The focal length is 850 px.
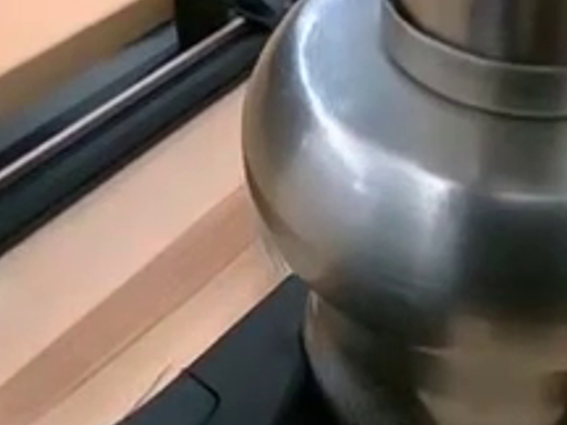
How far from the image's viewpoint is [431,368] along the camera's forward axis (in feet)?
0.226

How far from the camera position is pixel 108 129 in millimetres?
428

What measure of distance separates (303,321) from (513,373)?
1.06 inches

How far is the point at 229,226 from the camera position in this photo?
390 mm

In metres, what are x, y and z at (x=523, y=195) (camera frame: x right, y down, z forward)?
(0.017, -0.001, 0.060)

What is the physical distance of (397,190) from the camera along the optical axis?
6.2cm

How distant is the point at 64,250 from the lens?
1.257ft

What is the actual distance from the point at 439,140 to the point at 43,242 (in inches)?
13.52

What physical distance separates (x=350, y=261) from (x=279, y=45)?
2.0 centimetres

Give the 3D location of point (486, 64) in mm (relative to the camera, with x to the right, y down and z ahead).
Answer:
(15, -11, 60)

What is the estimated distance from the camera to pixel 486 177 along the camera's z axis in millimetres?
60

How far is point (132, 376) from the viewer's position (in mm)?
335

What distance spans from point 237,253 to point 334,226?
31.6 cm

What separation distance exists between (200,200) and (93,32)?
13.3cm

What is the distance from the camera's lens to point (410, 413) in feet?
0.244

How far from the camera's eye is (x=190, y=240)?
38.5 centimetres

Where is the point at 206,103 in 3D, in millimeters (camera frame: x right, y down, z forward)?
(-39, -58, 452)
